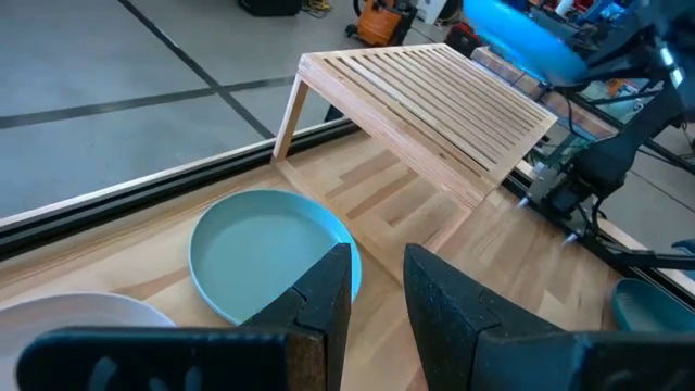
Check which of point column 143, row 48 and point column 344, row 43 is farther from the camera. -> Point column 344, row 43
Need depth of point column 468, row 153 from the camera. -> 0.4 metres
What's the range from the camera to point column 60, row 70? -> 1.8 metres
what is distance of point column 550, row 167 to the camera -> 0.8 metres
Identify whichever of point column 267, row 212 and point column 280, row 53 lies farther from the camera. -> Point column 280, row 53
Q: distance between point column 143, row 48 and point column 267, row 212? -> 2.3 metres
